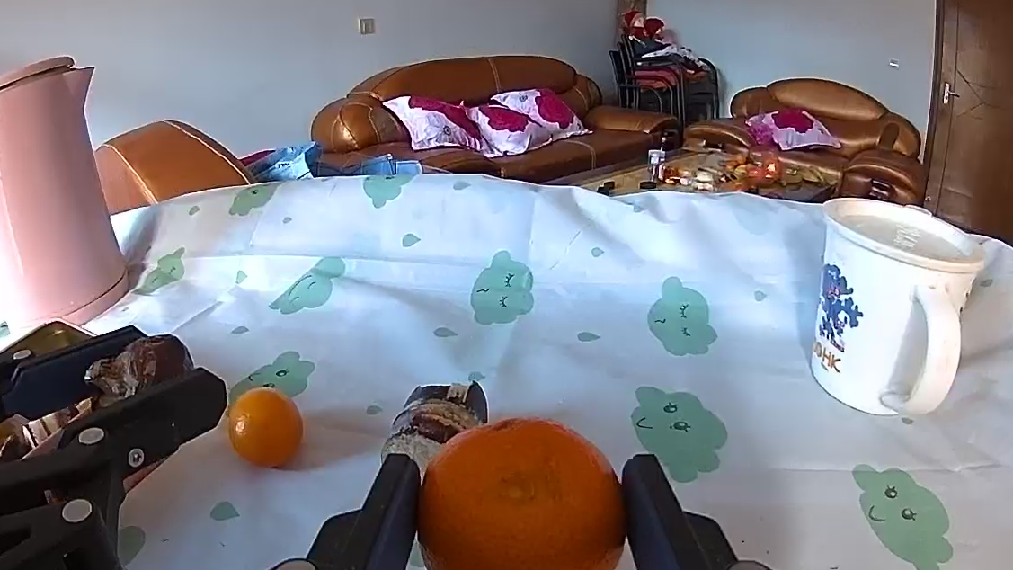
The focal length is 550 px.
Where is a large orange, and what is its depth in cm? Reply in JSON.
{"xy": [523, 551], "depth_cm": 9.8}
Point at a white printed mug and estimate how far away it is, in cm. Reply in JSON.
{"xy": [894, 316], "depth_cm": 22.1}
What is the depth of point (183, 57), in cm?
196.1
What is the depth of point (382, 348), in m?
0.32
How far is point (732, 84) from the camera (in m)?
3.71
